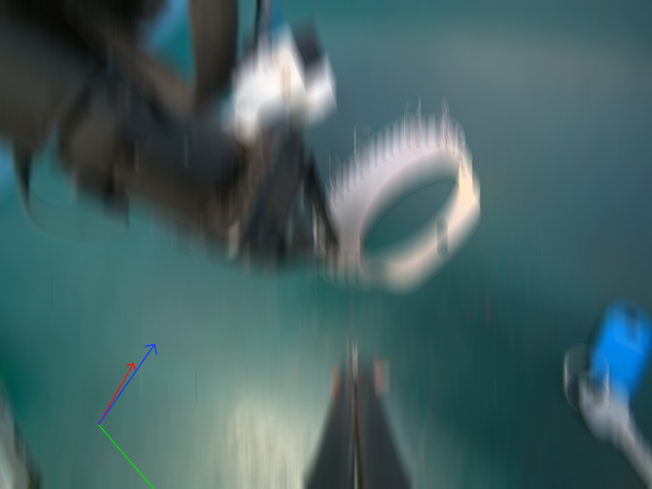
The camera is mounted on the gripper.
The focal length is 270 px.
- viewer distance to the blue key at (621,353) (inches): 6
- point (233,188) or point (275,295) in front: point (233,188)
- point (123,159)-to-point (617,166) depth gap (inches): 3
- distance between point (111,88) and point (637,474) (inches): 12
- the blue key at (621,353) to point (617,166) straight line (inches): 5
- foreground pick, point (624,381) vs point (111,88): point (111,88)
